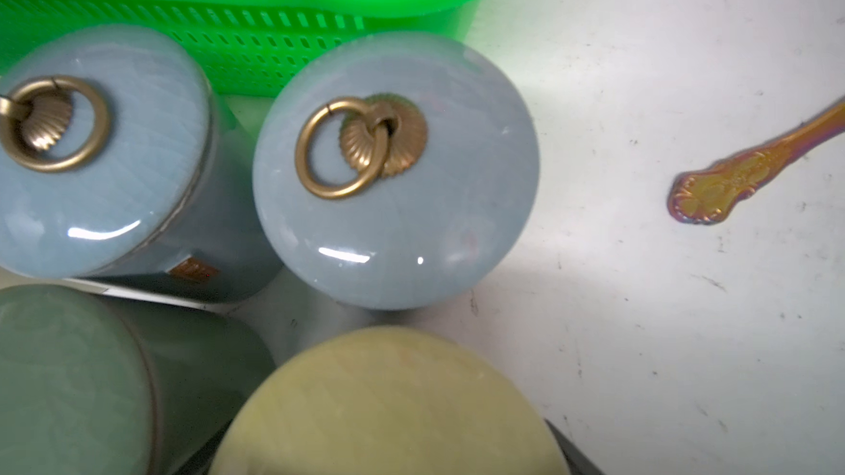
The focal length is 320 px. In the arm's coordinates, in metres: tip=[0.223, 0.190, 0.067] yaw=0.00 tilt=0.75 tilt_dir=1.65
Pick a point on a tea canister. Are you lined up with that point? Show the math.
Tea canister: at (392, 414)
Where the gripper would land if lowered straight down: (386, 435)
Offset right in the picture ≈ 0.004 m
Offset up in the picture ≈ 0.011 m
Picture right, in the arm's axes = (cos(yaw), sin(yaw)) = (cos(0.00), sin(0.00)) = (1.000, 0.000)
Picture up, in the arm's axes = (-sin(yaw), cos(yaw)) = (0.000, 1.000)
Move = offset right · picture right + offset up · picture up = 0.004 · (1.000, 0.000) + 0.011 · (0.000, 1.000) = (0.004, 0.011) m
Goal = tip + move = (0.223, 0.190) + (0.004, 0.011) = (0.227, 0.201) m
Distance to move = √(0.004² + 0.011²) = 0.012 m
Lined up (within 0.02 m)? 0.012 < 0.02, so yes
